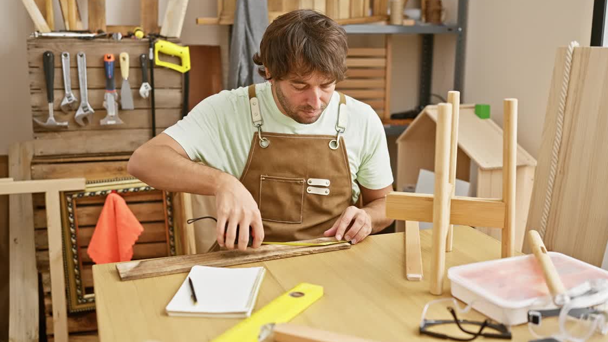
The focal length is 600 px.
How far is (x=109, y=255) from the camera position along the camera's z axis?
2.57 m

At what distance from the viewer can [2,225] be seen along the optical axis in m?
2.88

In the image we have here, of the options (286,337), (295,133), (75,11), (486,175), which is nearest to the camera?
(286,337)

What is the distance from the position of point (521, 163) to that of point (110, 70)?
1.83m

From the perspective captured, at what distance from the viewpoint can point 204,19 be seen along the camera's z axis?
9.91 ft

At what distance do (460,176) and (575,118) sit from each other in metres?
1.28

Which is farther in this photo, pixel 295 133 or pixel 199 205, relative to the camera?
pixel 199 205

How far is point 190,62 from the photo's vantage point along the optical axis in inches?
131

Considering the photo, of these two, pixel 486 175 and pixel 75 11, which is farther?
pixel 75 11

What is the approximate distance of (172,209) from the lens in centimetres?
277

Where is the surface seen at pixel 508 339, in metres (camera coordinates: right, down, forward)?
(0.34, 0.28, 0.98)

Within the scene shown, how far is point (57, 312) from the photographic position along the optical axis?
2.39 meters

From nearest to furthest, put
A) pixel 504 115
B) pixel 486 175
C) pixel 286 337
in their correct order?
1. pixel 286 337
2. pixel 504 115
3. pixel 486 175

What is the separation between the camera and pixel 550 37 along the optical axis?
2604mm

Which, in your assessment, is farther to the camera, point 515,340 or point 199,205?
point 199,205

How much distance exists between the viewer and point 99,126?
270cm

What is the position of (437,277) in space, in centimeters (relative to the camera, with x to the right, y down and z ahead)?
(26, 20, 115)

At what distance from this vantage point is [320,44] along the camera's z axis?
160 cm

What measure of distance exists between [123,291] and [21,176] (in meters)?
1.99

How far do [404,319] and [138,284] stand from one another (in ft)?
1.73

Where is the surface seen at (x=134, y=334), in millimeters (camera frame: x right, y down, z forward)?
(-280, 270, 995)

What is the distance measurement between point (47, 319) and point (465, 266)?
2154 mm

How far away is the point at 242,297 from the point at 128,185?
1.69 metres
